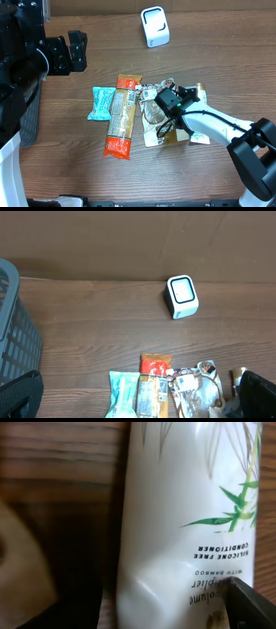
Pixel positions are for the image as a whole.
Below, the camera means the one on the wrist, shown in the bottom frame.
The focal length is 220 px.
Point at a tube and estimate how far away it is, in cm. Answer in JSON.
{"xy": [185, 489], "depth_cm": 7.5}
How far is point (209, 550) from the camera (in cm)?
7.9
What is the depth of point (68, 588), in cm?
10.1
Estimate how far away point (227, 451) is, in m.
0.077
